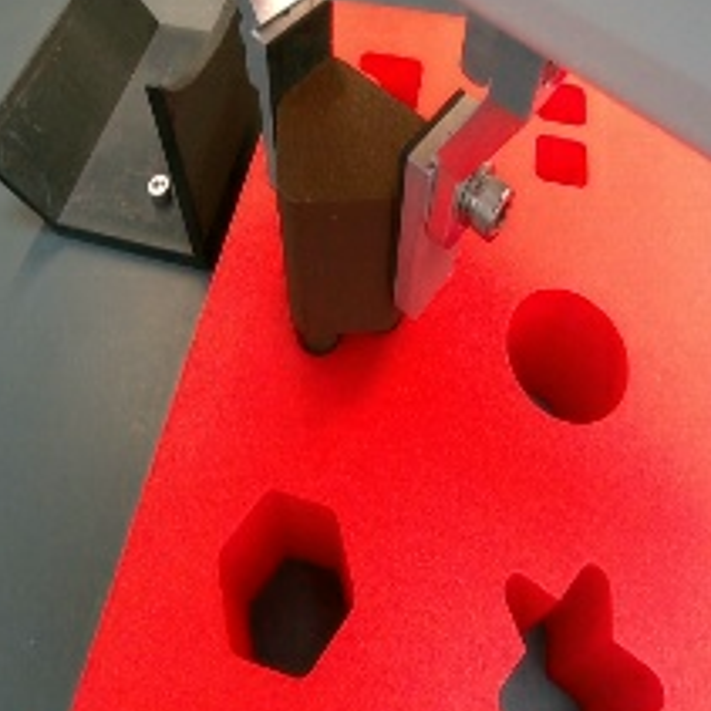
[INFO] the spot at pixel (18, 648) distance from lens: 7 inches.
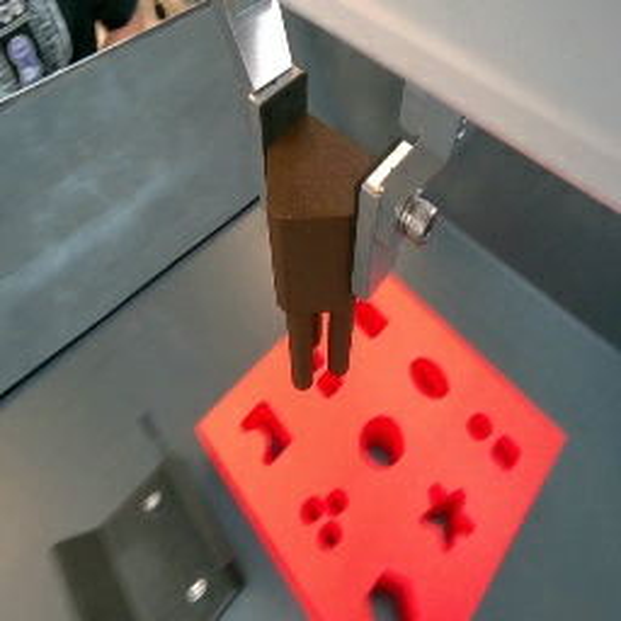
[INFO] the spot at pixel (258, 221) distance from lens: 21 inches.
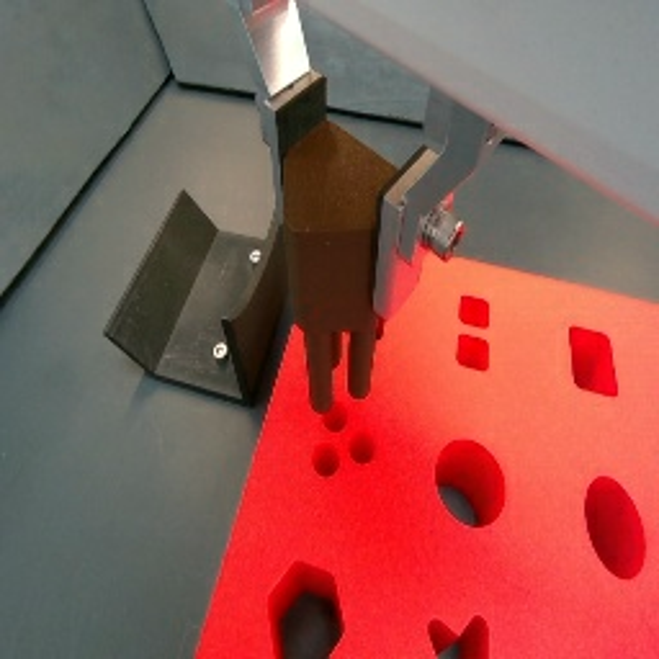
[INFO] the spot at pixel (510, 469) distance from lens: 8 inches.
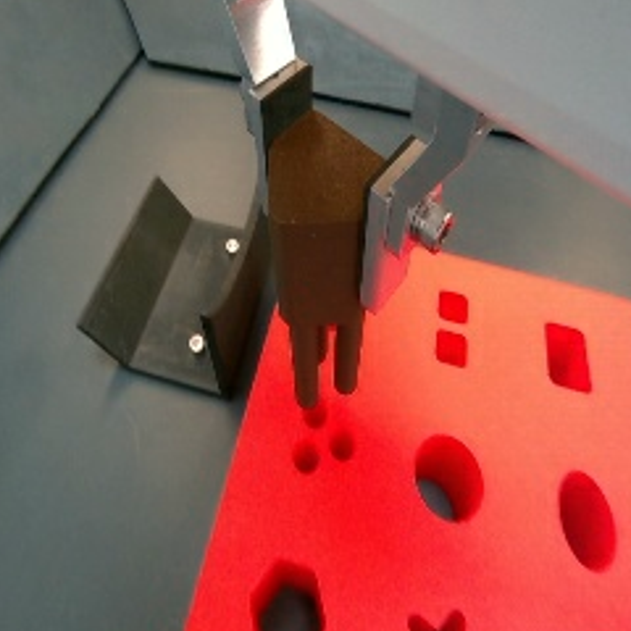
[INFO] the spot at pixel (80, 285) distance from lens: 13 inches.
